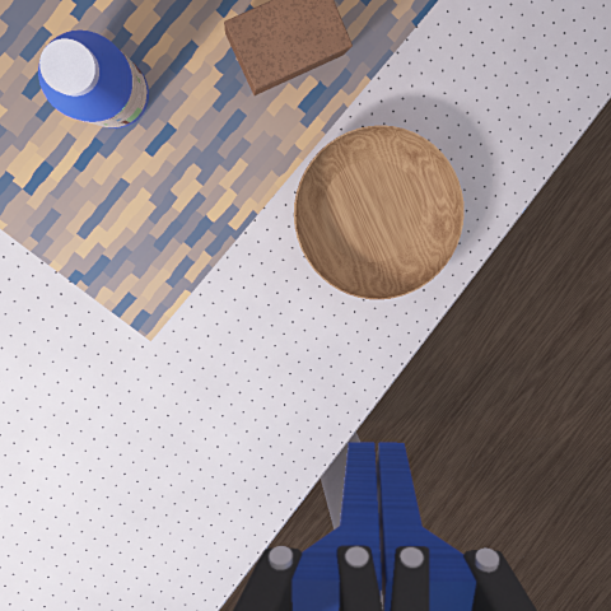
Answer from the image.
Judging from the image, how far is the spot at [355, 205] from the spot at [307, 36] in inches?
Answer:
5.6
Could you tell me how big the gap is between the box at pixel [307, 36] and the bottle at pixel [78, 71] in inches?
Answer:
2.8
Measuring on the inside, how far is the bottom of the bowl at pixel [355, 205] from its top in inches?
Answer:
1.3
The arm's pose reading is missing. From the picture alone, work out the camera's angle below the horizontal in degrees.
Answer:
77
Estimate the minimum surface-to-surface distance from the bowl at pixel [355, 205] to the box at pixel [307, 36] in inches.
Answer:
2.2
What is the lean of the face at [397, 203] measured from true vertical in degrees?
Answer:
90
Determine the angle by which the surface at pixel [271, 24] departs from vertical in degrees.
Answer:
90
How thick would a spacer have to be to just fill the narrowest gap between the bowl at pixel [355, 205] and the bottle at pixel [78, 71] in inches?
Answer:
5.1
